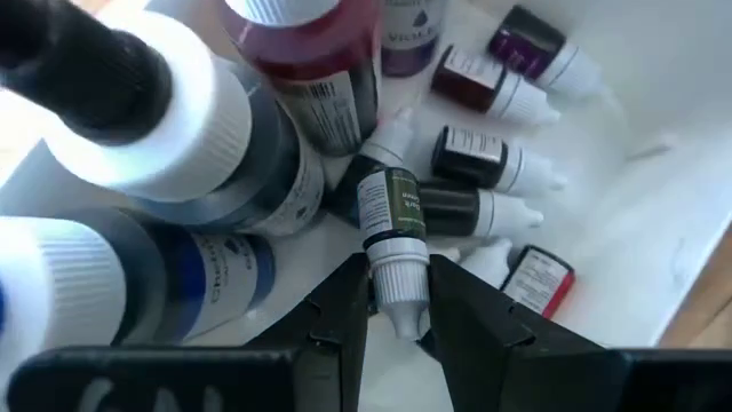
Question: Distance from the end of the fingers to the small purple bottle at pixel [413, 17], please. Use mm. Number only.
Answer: 78

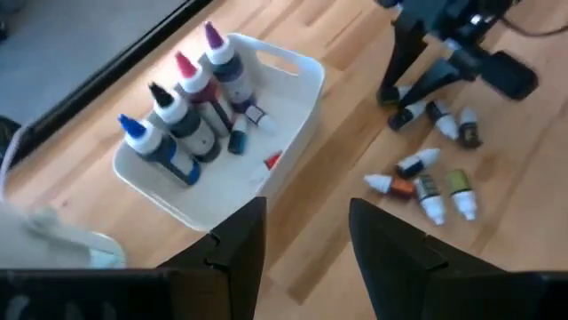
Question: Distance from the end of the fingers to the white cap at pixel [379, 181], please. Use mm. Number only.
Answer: 209

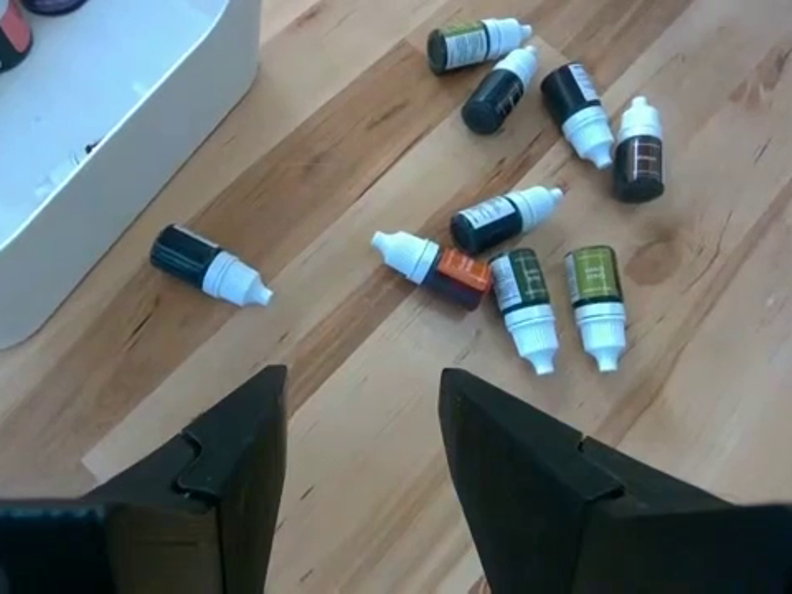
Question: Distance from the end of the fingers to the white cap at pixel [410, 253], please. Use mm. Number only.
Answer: 112

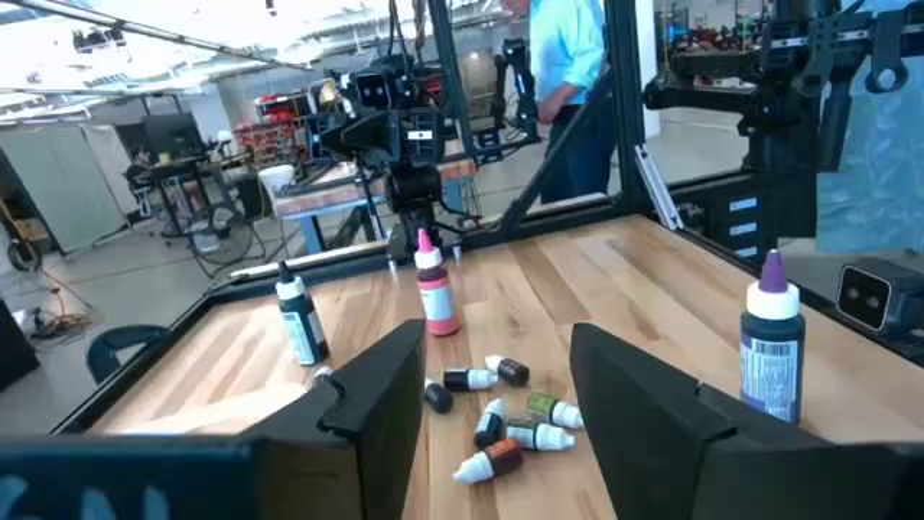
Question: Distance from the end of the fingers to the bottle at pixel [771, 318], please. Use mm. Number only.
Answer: 245

